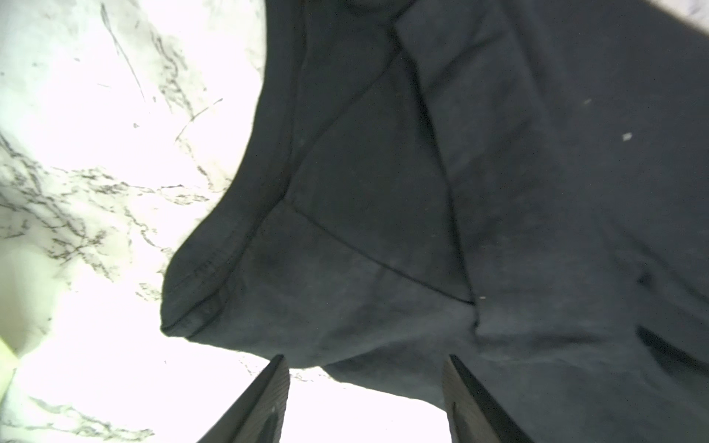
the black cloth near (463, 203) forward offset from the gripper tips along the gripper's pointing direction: 5.3 centimetres
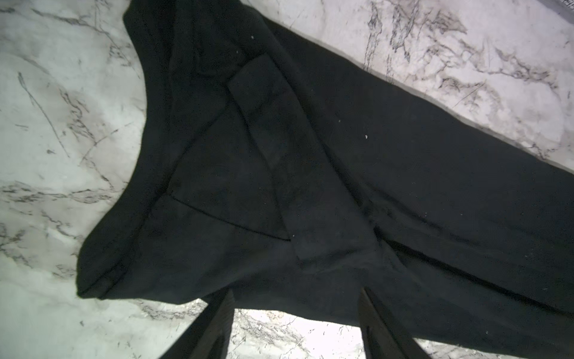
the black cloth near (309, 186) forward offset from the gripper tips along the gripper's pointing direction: 8.5 centimetres
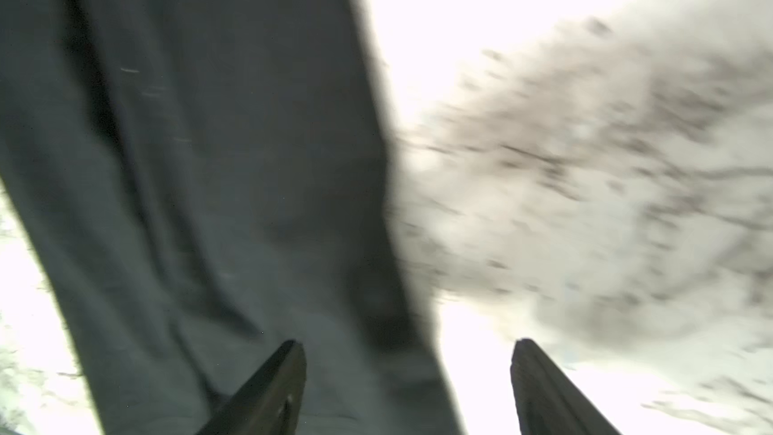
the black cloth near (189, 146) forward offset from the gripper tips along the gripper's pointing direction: 5.3 centimetres
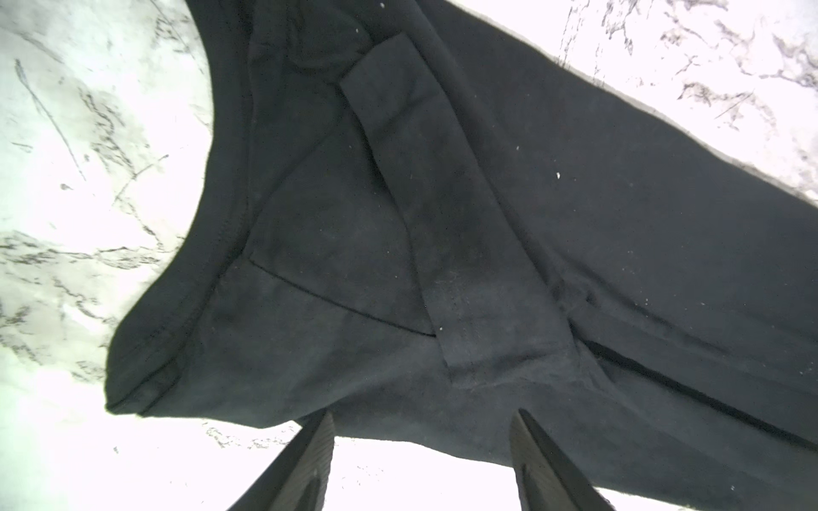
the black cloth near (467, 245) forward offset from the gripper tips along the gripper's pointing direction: 7.1 centimetres
